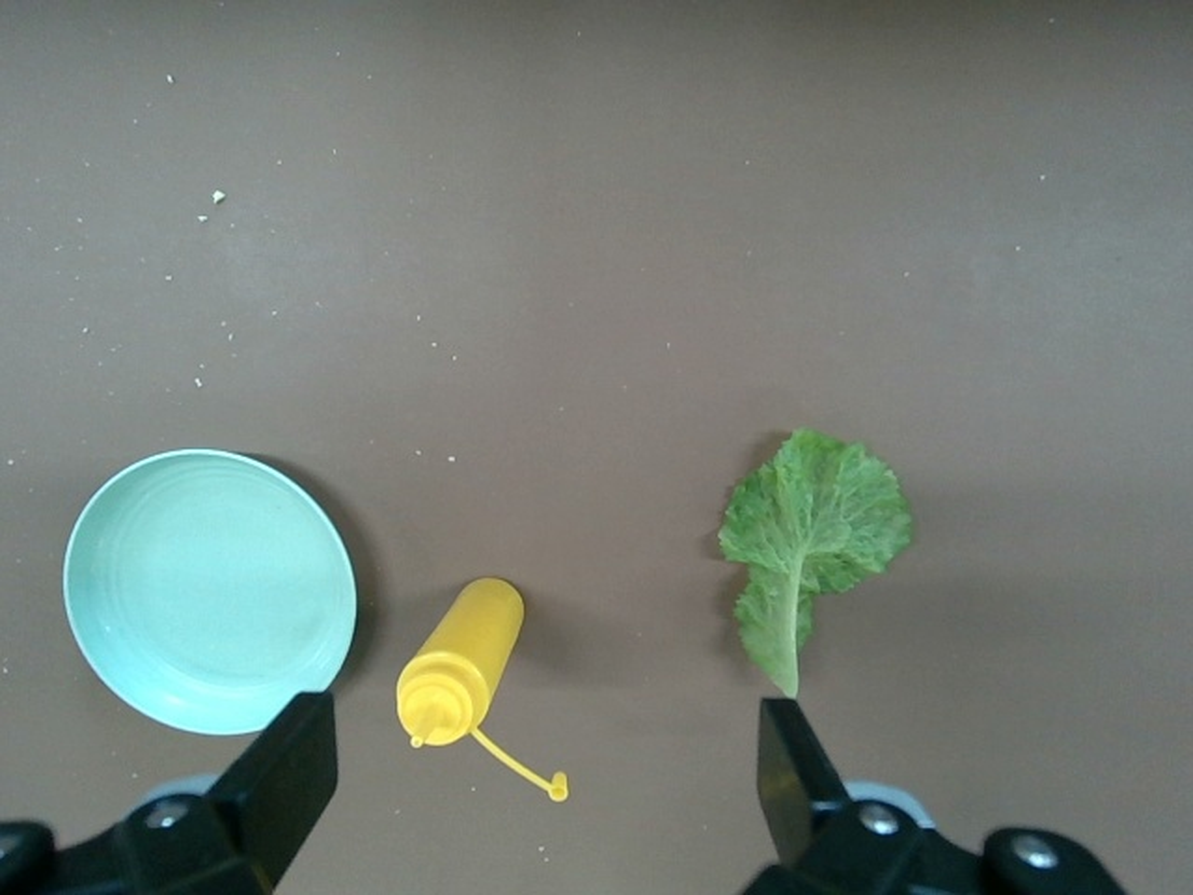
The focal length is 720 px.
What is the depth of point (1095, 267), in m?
0.463
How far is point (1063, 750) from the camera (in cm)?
50.8
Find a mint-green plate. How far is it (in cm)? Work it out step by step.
Position in the image: (209, 586)
Opposite edges: (91, 663), (324, 516)
Apparent size = √((324 - 91)² + (663 - 516)²) = 275 px
Real size ≈ 19.1 cm
Depth = focal length × real size / apparent size = 720 × 19.1 / 275 = 50.0 cm
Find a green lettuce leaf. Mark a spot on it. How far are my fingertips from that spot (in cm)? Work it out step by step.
Where the fingertips would meet: at (554, 713), depth ≈ 16.4 cm
Green lettuce leaf: at (817, 521), depth ≈ 47.1 cm
Ahead = object depth - fingertip depth = 47.1 - 16.4 = 30.7 cm
Right of the fingertips ≈ 15.2 cm
Down from the fingertips ≈ -1.4 cm
Total distance = √(ahead² + right² + down²) = √(30.7² + 15.2² + (-1.4)²) = 34.3 cm
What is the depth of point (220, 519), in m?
0.492
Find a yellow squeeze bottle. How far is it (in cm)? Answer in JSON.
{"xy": [450, 681], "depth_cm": 35.5}
